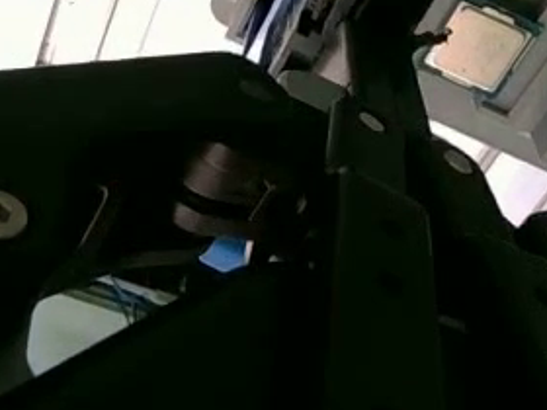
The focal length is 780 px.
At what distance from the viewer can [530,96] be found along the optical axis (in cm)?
31.0

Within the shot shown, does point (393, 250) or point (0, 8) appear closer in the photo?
point (393, 250)

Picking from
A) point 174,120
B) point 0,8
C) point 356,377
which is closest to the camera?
point 356,377

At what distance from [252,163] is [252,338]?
0.03 m

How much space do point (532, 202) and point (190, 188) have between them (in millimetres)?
288

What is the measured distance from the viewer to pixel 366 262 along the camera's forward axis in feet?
0.28

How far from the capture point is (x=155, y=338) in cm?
7.6

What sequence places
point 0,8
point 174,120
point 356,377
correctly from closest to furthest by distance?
point 356,377, point 174,120, point 0,8

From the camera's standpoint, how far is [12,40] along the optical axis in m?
0.34

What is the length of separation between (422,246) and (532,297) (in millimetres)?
14

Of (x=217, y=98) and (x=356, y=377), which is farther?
(x=217, y=98)

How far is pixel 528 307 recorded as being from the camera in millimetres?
90

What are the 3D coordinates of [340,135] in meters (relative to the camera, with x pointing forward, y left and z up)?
(0.113, -0.010, 0.010)

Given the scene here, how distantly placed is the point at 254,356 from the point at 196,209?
0.114 feet

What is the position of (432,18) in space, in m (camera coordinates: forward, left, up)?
(0.295, -0.062, 0.073)

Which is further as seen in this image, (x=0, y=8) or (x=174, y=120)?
(x=0, y=8)

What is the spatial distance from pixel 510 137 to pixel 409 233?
0.838 ft

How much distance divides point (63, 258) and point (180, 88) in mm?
34

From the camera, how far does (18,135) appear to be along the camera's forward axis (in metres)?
0.09

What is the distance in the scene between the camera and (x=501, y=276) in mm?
94

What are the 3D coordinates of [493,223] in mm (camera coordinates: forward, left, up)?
(114, -33, -3)

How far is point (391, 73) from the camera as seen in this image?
140 millimetres

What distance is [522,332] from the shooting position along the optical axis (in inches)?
3.39
